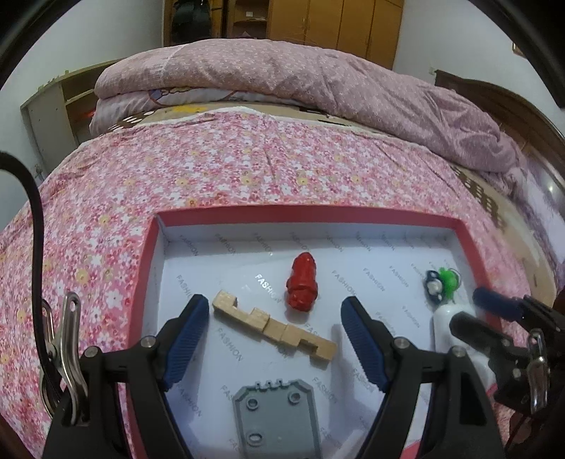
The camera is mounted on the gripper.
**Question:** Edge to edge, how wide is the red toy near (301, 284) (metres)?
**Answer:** Approximately 0.017 m

